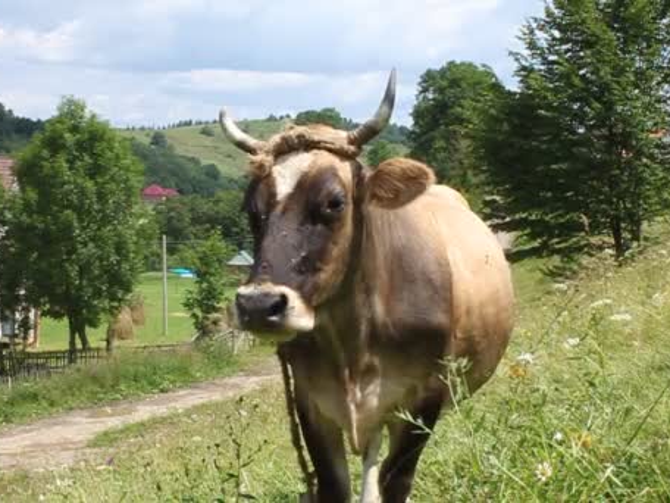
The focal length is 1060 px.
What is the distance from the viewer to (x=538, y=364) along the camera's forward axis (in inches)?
184

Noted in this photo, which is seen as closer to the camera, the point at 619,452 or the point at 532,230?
the point at 619,452

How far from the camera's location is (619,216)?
23318mm

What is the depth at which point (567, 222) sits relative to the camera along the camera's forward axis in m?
23.9

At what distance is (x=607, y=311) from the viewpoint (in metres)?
6.82

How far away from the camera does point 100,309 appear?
111 feet

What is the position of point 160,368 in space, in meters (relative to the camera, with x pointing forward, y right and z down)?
(29.05, -4.77, 3.20)

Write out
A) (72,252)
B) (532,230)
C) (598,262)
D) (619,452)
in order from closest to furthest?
(619,452) < (598,262) < (532,230) < (72,252)

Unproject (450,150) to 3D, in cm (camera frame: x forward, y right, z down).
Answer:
(5078, 549, -479)

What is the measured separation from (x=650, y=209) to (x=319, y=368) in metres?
20.0

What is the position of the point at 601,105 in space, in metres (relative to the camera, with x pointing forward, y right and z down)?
(23.23, 5.79, -3.17)

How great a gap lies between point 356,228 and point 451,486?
114cm

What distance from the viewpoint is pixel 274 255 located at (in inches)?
159

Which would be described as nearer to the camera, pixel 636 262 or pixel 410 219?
pixel 410 219

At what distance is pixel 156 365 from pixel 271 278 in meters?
25.8

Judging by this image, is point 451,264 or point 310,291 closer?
point 310,291

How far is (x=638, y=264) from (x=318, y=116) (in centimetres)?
661

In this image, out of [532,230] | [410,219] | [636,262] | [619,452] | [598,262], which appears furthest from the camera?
[532,230]

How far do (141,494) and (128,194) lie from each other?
29381 mm

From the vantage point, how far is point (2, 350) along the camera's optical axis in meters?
35.4

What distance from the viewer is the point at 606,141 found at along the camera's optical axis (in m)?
23.5

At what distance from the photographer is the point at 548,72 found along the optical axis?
79.5 ft

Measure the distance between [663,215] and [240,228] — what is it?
26.7 meters
